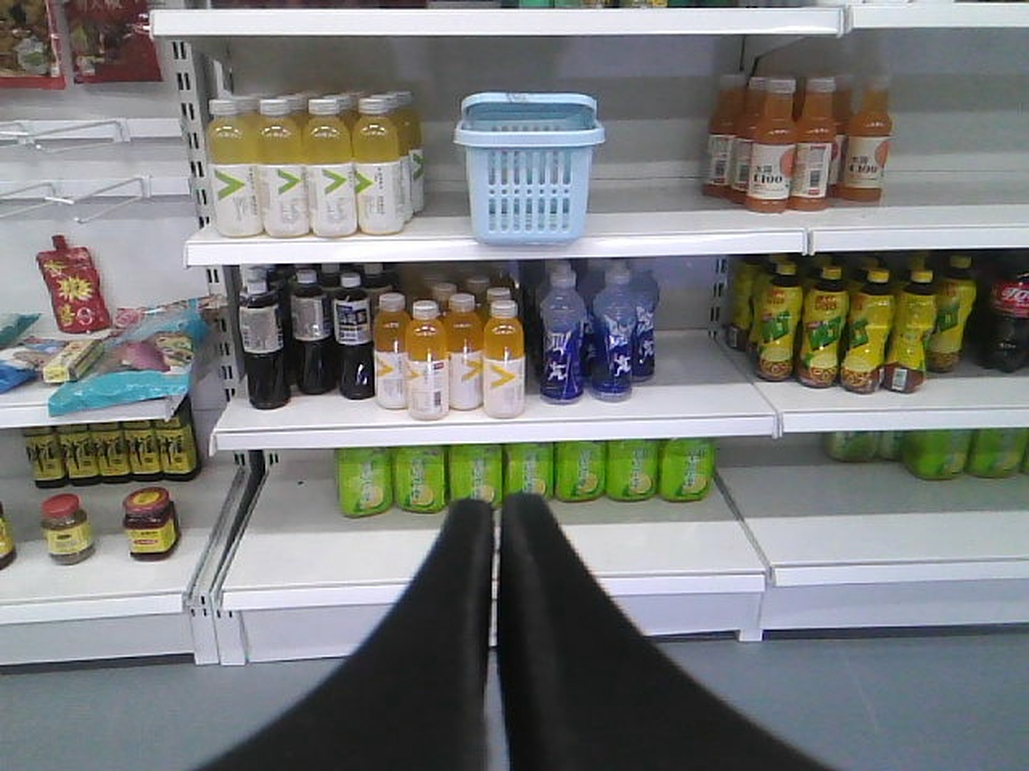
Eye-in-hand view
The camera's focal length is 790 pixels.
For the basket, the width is 16.7 cm.
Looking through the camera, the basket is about 104.1 cm away.
